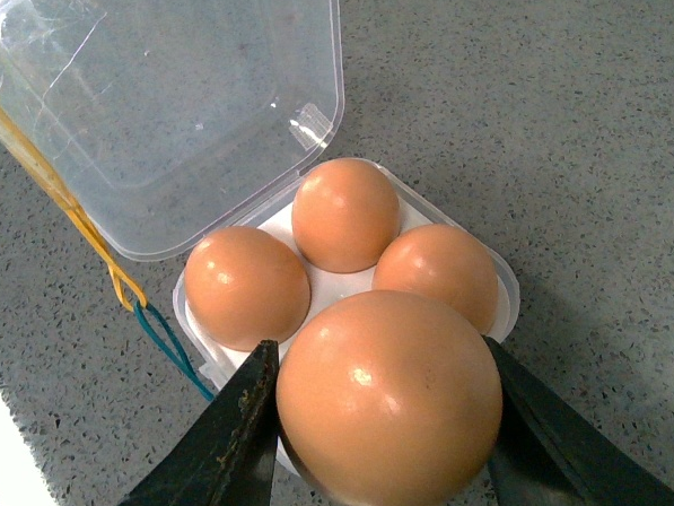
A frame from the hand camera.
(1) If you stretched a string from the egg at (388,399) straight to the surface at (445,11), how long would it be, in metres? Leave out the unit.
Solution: 0.317
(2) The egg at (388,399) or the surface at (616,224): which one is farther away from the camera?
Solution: surface at (616,224)
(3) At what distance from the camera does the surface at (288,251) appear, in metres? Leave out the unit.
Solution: 0.156
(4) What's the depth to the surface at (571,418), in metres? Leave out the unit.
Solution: 0.073
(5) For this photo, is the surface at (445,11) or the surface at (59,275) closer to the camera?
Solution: surface at (59,275)
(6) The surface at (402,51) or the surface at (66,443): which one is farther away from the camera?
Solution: surface at (402,51)
